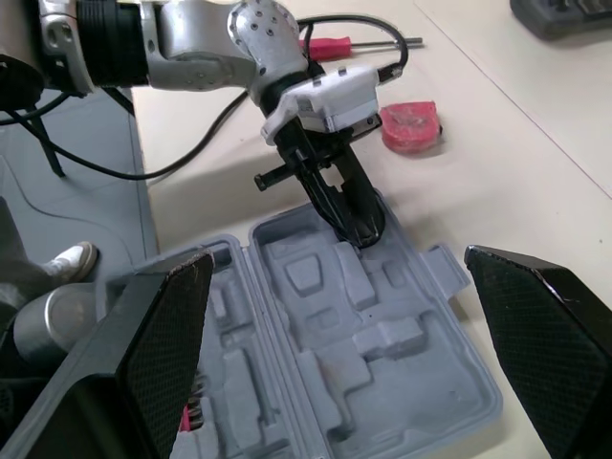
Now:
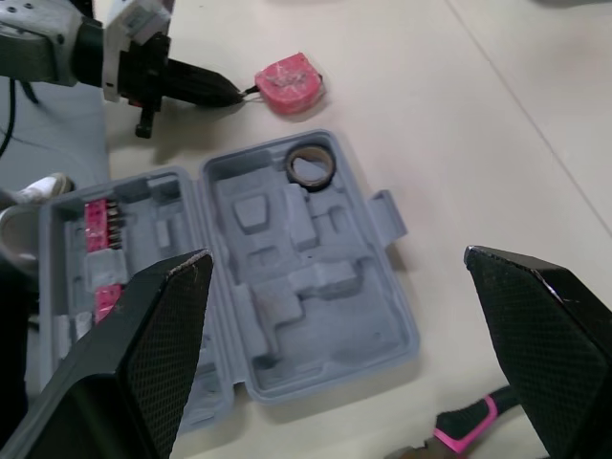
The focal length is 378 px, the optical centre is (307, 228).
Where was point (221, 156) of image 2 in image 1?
[269, 220]
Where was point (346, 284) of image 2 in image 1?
[413, 341]
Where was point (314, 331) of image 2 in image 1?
[385, 395]
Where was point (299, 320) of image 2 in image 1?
[369, 384]
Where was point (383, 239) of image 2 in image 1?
[445, 291]
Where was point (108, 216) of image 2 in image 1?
hidden
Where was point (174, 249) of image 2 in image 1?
[231, 317]
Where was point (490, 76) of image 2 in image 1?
[519, 118]
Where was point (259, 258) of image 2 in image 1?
[318, 321]
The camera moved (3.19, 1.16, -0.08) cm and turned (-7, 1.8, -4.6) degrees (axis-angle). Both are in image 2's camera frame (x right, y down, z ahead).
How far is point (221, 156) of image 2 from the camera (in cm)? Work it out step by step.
Same point in image 1: (269, 220)
Lens distortion: small
Corrected for the turn = (269, 220) rotated by (7, -1.8, 4.6) degrees = (259, 170)
Shift in x = 259 - 221 = 38 px
Pixels from centre = 259 - 307 = -48 px
Depth = (focal length × move right - pixels from centre × move ahead) / shift = (378 × 3.19 - (-48) × (-0.08)) / 38 = (1205.82 - 3.84) / 38 = 1201.98 / 38 = 31.6 cm
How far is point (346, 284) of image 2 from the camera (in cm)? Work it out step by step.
Same point in image 1: (413, 341)
Lens distortion: small
Corrected for the turn = (413, 341) rotated by (7, -1.8, 4.6) degrees = (390, 299)
Shift in x = 390 - 346 = 44 px
Pixels from centre = 390 - 307 = 83 px
Depth = (focal length × move right - pixels from centre × move ahead) / shift = (378 × 3.19 - 83 × (-0.08)) / 44 = (1205.82 - (-6.64)) / 44 = 1212.46 / 44 = 27.6 cm
